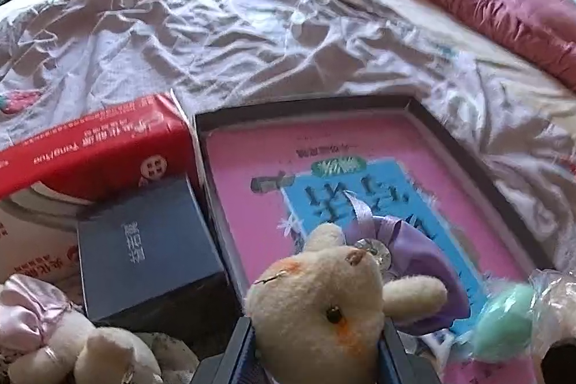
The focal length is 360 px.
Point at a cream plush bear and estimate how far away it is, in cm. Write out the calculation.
Position in the image: (318, 307)
Edge pixels: (279, 382), (374, 261)
Span in pixels = √((374 − 279)² + (382 − 261)²) = 154 px
Physical span ≈ 4.9 cm
Distance from the camera = focal length × physical span ÷ span in pixels = 360 × 4.9 ÷ 154 = 11.5 cm
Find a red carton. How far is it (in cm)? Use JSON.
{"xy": [17, 203], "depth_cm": 14.9}
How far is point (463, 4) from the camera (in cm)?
69.9
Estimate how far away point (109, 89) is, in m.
0.325
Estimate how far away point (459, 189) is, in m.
0.307
